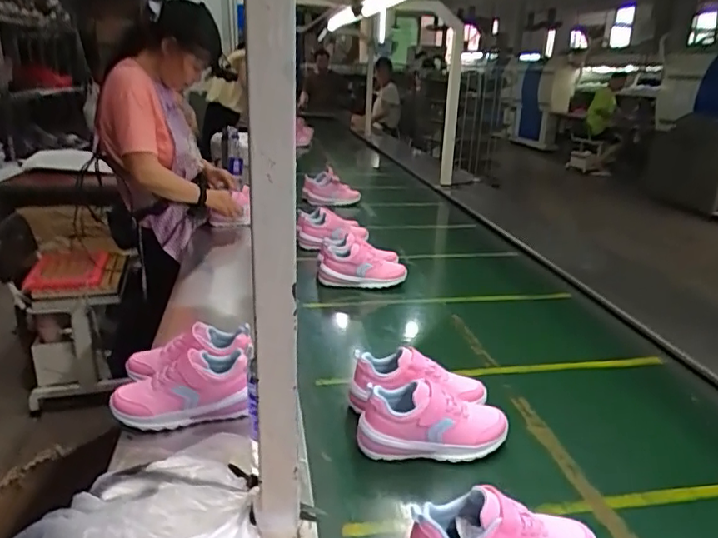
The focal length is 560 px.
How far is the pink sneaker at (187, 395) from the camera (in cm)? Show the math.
Edge pixels: (109, 402), (248, 377)
Physical size across the view ≈ 21.5 cm
Apparent size = √((248 − 109)² + (402 − 377)²) = 141 px
Depth = focal length × physical size ÷ apparent size = 560 × 21.5 ÷ 141 = 85.4 cm
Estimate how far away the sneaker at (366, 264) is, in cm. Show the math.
Edge pixels: (318, 264), (407, 270)
Physical size across the view ≈ 22.9 cm
Apparent size = √((407 − 318)² + (270 − 264)²) = 89 px
Depth = focal length × physical size ÷ apparent size = 560 × 22.9 ÷ 89 = 144.1 cm
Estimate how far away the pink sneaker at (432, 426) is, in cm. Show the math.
Edge pixels: (358, 419), (508, 424)
Physical size across the view ≈ 22.2 cm
Apparent size = √((508 − 358)² + (424 − 419)²) = 150 px
Depth = focal length × physical size ÷ apparent size = 560 × 22.2 ÷ 150 = 82.9 cm
